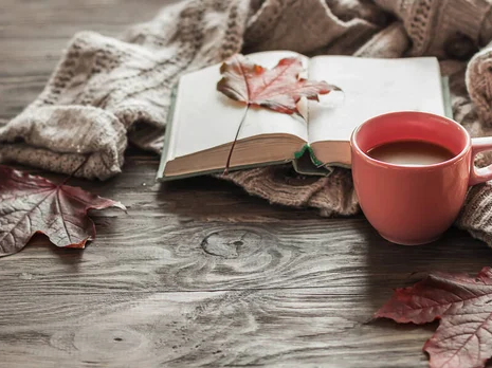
Input: How long is the open book at (285, 131) in reality (cm)? No need to be exact. Digits only.
Output: 25
Input: How wide must the gripper open to fit around the orange leaf on book at (268, 87) (cm)? No need to be exact. Digits only.
Output: 11
Input: Please give distance of the open book at (285, 131) from the orange leaf on book at (268, 87). In cm, please. No need to be exact. Digits only.
Output: 7
